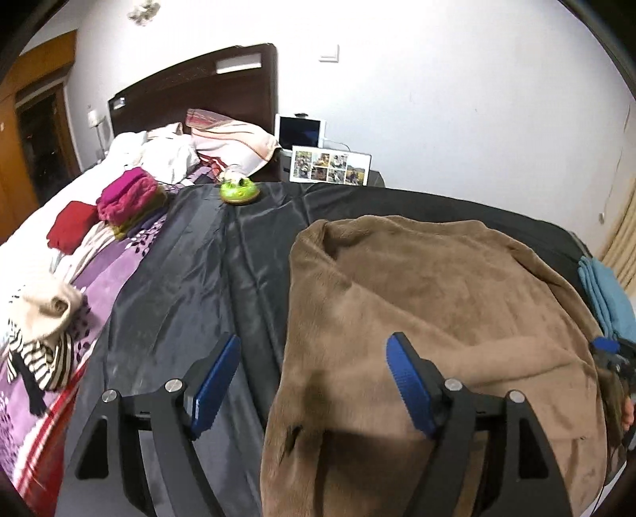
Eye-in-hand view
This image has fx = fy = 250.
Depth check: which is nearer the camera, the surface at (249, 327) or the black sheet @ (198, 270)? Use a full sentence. In this photo, of the surface at (249, 327) and the black sheet @ (198, 270), the one closer to the camera is the surface at (249, 327).
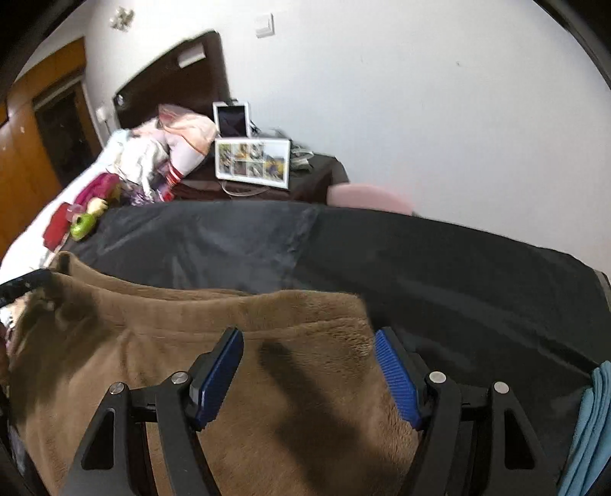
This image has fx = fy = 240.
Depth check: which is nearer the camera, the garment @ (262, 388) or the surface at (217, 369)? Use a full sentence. In this photo, of the garment @ (262, 388) and the surface at (217, 369), the one closer to the camera is the surface at (217, 369).
